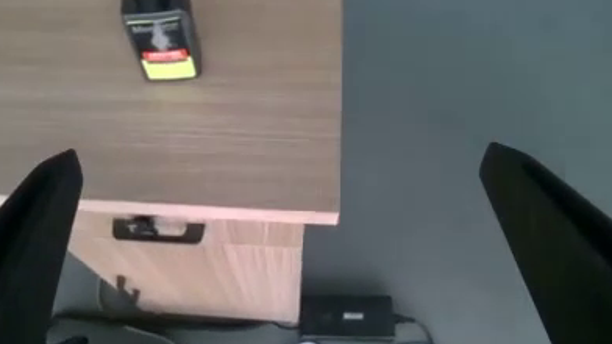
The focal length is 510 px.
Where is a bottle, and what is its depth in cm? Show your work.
Location: (158, 21)
Edge pixels: (127, 30), (191, 11)
Size in pixels = √((191 - 127)² + (30 - 11)²) = 67 px
True size ≈ 6.3 cm
Distance from the camera = focal length · true size / size in pixels = 510 · 6.3 / 67 = 48.0 cm
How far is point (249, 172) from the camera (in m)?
0.498
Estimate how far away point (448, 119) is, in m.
1.352
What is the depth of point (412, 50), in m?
1.454
